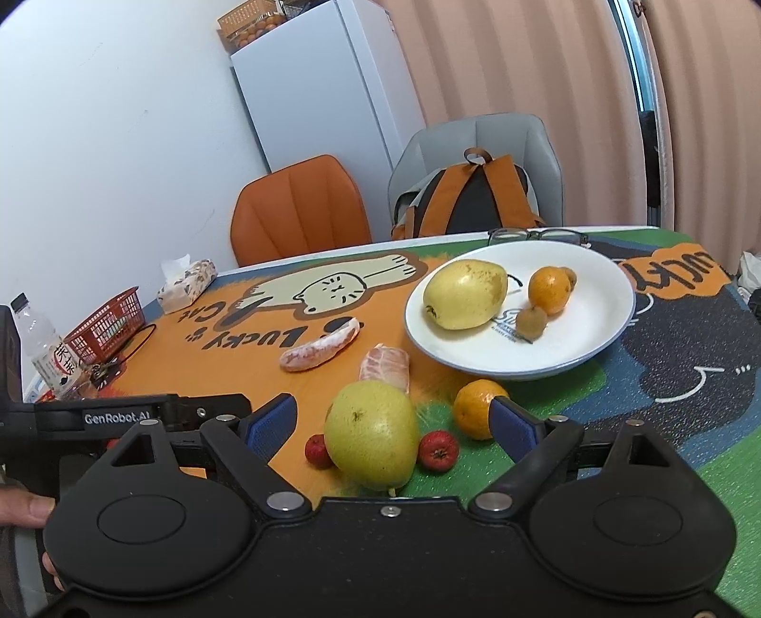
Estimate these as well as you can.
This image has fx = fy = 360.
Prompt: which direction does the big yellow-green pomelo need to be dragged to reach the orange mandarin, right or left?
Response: right

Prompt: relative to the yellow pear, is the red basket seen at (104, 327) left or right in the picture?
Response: left

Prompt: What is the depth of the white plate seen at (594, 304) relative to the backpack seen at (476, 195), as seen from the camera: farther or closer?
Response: closer

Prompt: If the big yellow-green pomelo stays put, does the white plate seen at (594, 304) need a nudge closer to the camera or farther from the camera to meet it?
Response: closer

